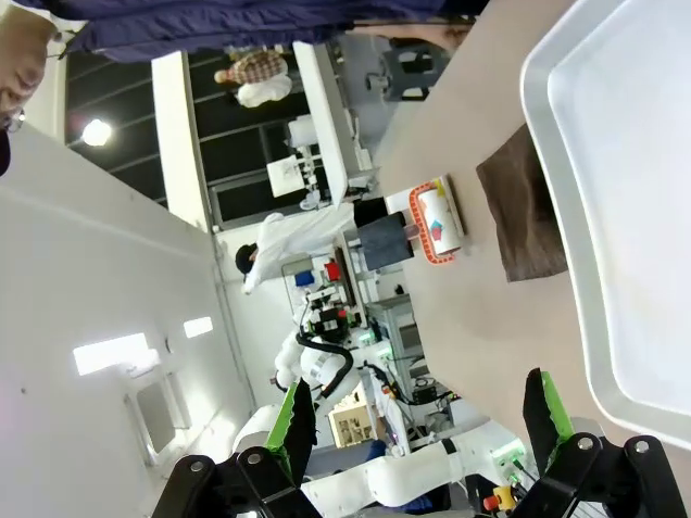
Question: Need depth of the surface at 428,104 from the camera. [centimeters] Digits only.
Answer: 63.1

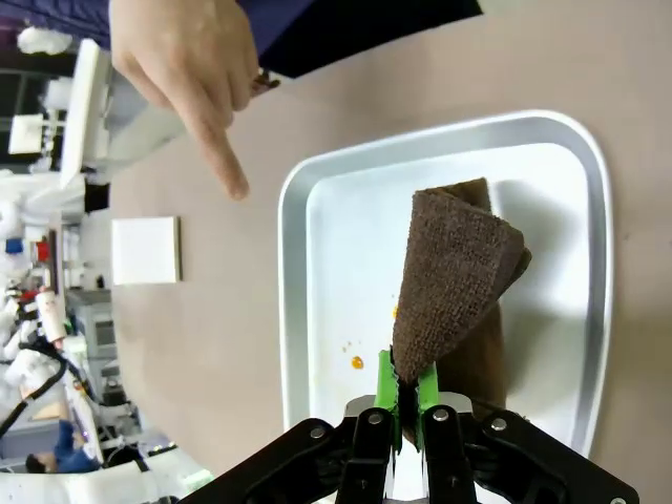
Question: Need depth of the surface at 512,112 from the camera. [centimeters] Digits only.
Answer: 24.1

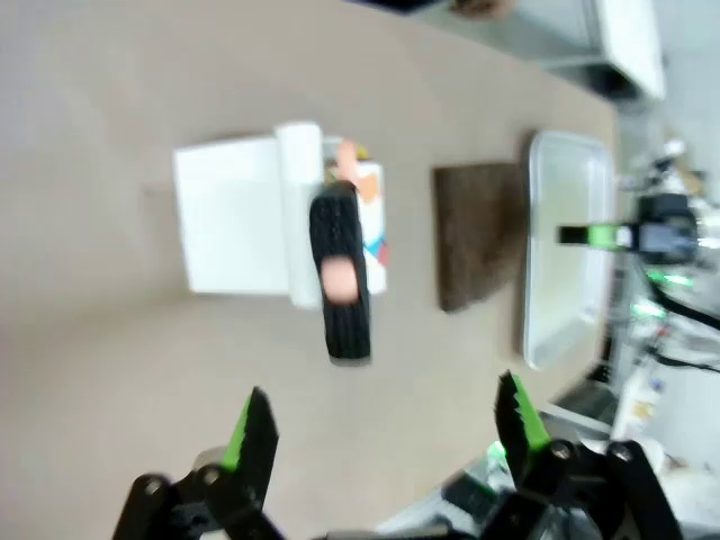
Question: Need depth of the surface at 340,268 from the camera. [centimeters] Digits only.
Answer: 17.7

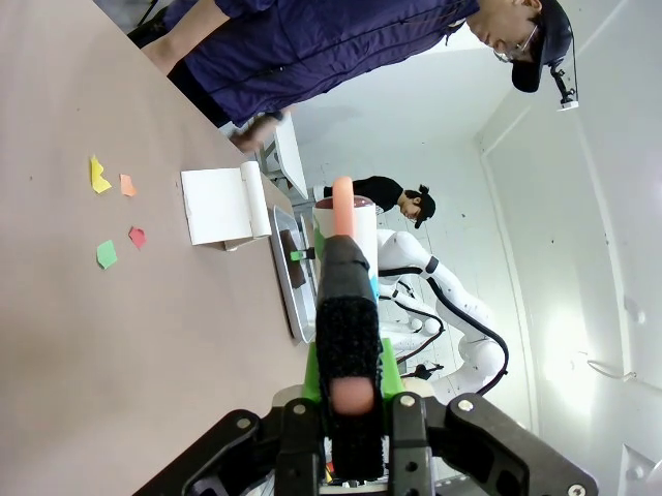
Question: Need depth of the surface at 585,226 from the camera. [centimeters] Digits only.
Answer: 226.0

